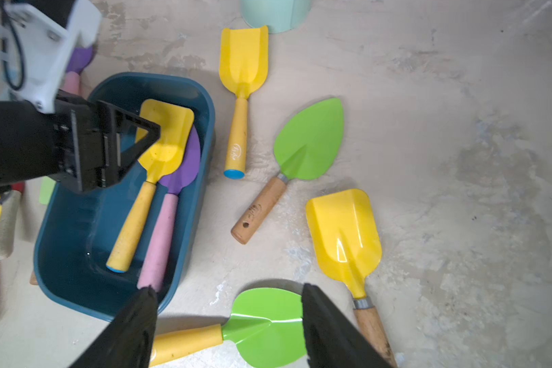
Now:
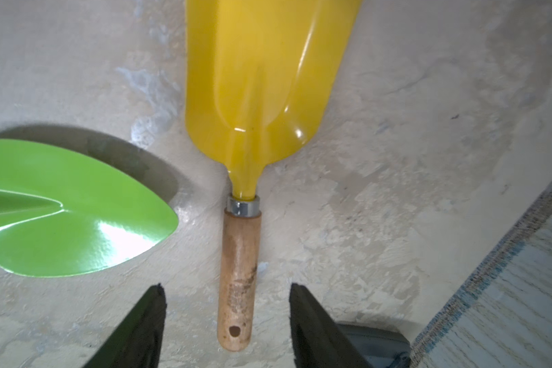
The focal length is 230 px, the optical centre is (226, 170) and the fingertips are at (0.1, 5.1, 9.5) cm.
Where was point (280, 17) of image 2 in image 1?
[340, 212]
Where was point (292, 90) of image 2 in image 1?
[359, 236]
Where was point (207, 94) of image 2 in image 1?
[322, 249]
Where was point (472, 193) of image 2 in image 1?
[551, 264]
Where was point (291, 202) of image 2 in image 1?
[394, 299]
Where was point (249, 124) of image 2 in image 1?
[347, 257]
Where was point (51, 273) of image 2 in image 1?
[271, 365]
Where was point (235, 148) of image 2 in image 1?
[345, 271]
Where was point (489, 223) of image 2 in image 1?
out of view
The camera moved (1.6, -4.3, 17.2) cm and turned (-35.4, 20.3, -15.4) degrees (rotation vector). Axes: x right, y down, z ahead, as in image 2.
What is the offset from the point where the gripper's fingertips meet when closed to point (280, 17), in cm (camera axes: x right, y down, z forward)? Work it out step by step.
Same point in image 1: (340, 212)
Lens distortion: small, but non-square pixels can throw off triangulation
Depth by eye ≈ 10.2 cm
Right of the camera ≈ 2.4 cm
Down from the camera ≈ -6.3 cm
From the fingertips = (right, down, depth) − fingertips = (2.4, -6.3, 10.2) − (0.1, 5.1, 9.5) = (2.3, -11.4, 0.7) cm
Between the fingers? no
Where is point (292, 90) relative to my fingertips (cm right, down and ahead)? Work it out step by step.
Same point in image 1: (359, 236)
Lens distortion: small, but non-square pixels can throw off triangulation
Depth by eye ≈ 11.6 cm
Right of the camera ≈ 3.3 cm
Down from the camera ≈ -3.8 cm
From the fingertips = (right, down, depth) − fingertips = (3.3, -3.8, 11.6) − (0.1, 5.1, 9.5) = (3.2, -8.9, 2.1) cm
Between the fingers? no
